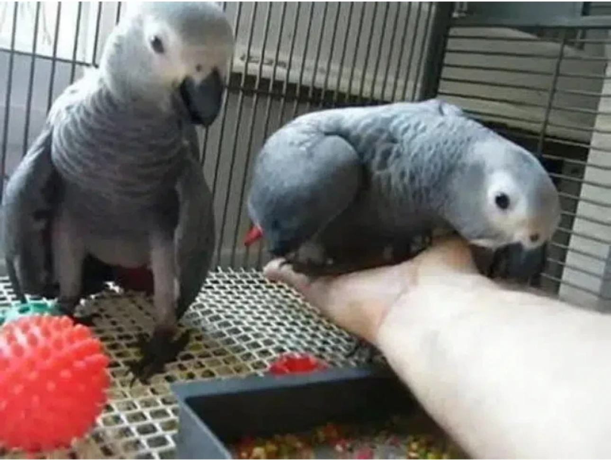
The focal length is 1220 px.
the grey parrot standing on cage floor at (396, 189) depth (from camera) (centimeters):
95.9
the grey parrot standing on cage floor at (396, 189) span across (centimeters):
12.5
